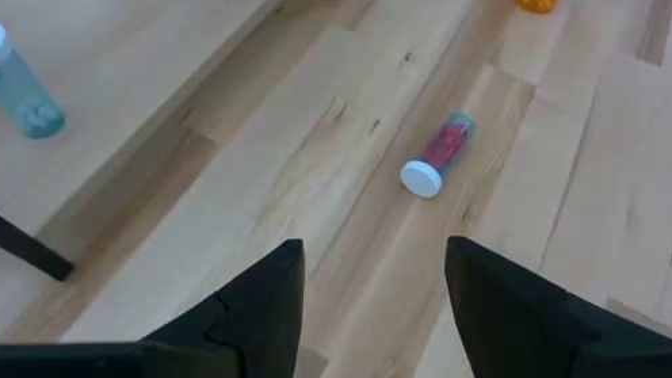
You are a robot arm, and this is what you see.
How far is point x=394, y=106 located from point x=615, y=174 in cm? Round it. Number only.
17
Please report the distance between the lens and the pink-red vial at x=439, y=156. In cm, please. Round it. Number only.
29
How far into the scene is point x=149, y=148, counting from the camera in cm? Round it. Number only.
30
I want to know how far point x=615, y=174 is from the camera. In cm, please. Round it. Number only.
31
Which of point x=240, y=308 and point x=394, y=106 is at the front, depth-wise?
point x=240, y=308
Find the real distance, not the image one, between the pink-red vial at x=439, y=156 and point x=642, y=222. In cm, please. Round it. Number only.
15
